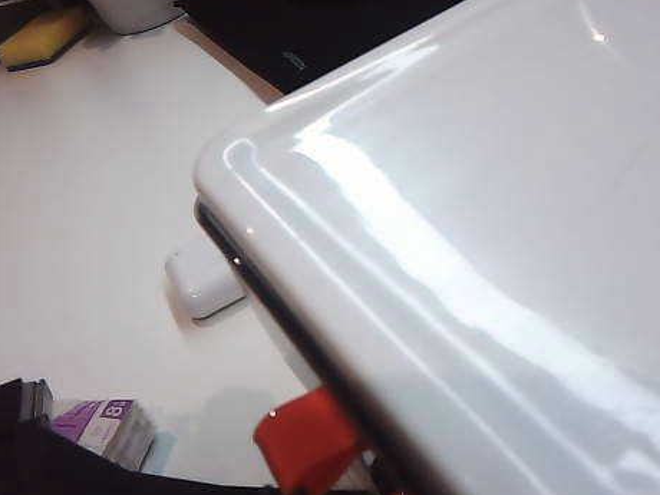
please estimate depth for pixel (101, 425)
27.3 cm

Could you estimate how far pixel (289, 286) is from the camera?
10.5 cm

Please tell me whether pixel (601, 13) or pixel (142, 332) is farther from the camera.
pixel (142, 332)

